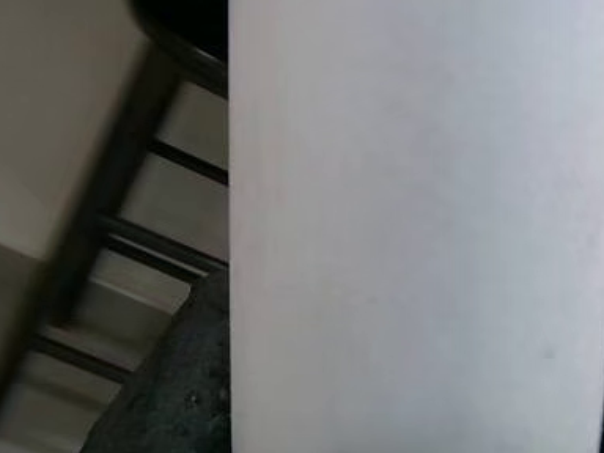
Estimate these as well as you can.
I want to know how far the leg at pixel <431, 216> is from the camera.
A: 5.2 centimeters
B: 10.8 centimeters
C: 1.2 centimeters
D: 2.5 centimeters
A
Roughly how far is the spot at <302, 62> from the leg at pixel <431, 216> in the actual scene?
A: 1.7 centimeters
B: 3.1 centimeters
A
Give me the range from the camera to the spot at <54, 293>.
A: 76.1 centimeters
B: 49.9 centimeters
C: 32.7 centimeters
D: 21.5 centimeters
A
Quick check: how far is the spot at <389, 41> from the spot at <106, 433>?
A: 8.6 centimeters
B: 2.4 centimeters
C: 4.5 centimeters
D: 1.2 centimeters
C
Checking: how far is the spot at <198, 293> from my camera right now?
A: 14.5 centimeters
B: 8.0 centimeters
B
